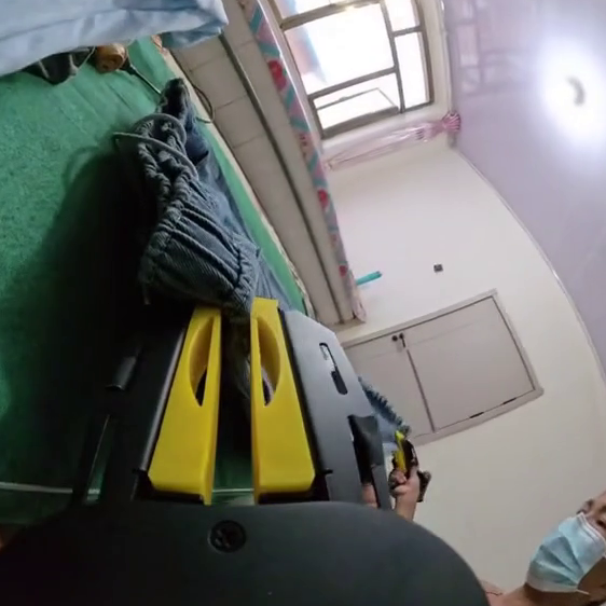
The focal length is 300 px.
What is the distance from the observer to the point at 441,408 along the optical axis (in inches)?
106.95

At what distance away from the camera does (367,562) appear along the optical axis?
44 mm

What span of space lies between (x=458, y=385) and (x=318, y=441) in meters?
3.182

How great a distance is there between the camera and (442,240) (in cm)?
334.3

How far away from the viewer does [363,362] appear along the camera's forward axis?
3.048 meters

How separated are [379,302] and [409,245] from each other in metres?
0.782

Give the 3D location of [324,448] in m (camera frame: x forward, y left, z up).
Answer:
(0.071, -0.006, -0.036)

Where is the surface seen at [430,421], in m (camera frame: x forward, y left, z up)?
(2.690, -1.251, -1.090)

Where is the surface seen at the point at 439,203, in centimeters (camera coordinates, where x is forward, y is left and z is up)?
(353.3, -172.3, 120.3)

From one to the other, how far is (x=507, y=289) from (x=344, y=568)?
3720mm

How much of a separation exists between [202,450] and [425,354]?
317.2 centimetres

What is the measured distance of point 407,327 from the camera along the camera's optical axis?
307.3 cm

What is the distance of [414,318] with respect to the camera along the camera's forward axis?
10.159 feet

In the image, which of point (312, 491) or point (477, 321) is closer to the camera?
point (312, 491)

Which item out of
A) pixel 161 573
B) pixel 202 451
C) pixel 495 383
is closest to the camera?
pixel 161 573

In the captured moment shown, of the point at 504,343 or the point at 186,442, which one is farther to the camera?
the point at 504,343

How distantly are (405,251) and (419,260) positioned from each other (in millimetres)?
186

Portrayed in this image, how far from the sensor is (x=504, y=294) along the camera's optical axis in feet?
9.797

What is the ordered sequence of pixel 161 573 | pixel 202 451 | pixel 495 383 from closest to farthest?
pixel 161 573 < pixel 202 451 < pixel 495 383

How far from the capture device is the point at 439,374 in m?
2.839

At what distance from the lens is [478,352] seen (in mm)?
2829

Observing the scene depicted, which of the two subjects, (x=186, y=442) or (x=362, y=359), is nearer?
(x=186, y=442)

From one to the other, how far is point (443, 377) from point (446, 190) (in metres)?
2.292
